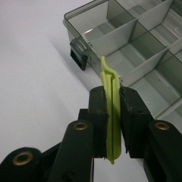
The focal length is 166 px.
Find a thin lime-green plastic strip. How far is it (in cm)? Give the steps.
Position in the image: (111, 94)
Endpoints: (109, 68), (116, 158)
Apparent size = sqrt((116 - 109)^2 + (158 - 68)^2) = 90 px
True size: about 4.7 cm
Distance = focal length * true size / apparent size = 166 * 4.7 / 90 = 8.7 cm
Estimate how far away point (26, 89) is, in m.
0.19
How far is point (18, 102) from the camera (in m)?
0.18
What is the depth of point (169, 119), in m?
0.18
